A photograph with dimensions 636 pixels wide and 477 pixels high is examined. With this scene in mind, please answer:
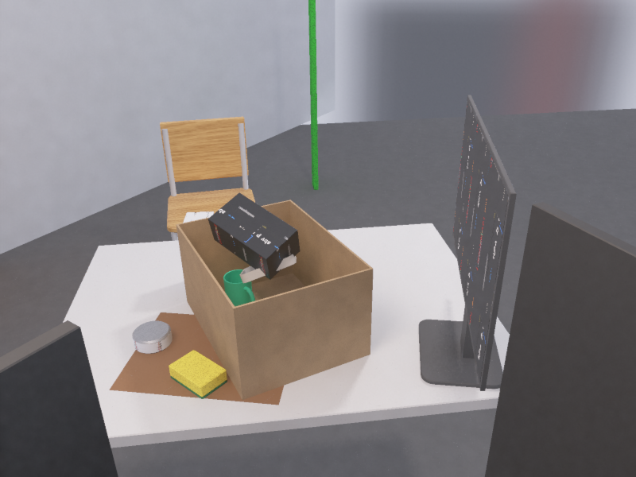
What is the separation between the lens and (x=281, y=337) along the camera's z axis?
1.115 metres

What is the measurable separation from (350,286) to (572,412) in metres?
0.623

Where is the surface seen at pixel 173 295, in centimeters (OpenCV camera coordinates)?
(-37.6, 14.8, 147.9)

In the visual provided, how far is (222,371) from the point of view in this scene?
116.1 centimetres

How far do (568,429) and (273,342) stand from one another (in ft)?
2.101

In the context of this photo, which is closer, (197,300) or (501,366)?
(501,366)

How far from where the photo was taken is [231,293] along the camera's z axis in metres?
1.356

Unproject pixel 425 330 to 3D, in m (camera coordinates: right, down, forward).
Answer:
(0.249, 0.213, 1.314)

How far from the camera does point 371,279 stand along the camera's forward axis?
3.816 ft

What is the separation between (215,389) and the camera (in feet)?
3.801

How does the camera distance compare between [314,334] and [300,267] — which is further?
[300,267]

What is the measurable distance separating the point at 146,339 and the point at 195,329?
0.413 feet

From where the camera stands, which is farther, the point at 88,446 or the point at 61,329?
the point at 88,446

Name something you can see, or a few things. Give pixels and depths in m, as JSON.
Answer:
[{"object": "can", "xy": [152, 337], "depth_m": 1.263}, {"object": "monitor", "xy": [476, 265], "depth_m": 1.031}, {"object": "sponge", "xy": [198, 374], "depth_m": 1.155}, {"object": "box", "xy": [254, 234], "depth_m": 1.237}]

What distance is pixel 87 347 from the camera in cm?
129.2

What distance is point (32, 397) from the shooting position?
0.363 meters

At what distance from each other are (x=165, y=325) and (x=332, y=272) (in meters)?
0.403

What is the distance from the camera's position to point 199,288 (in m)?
1.274
